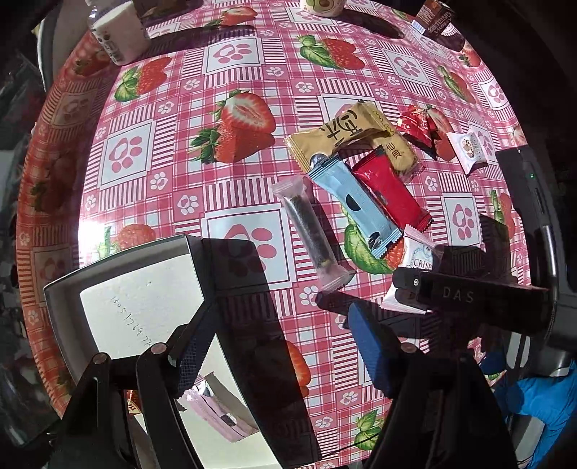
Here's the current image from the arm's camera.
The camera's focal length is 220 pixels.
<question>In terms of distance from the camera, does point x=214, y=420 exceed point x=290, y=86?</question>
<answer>no</answer>
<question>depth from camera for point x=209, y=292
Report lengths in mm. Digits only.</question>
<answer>162</answer>
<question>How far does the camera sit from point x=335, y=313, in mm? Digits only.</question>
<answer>190</answer>
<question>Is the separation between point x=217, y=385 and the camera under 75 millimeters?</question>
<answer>no</answer>
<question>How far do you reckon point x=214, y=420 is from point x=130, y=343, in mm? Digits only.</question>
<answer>112</answer>
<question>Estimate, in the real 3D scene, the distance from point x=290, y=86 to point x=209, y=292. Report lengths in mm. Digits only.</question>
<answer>221</answer>
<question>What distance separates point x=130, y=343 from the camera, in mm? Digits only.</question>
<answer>169</answer>
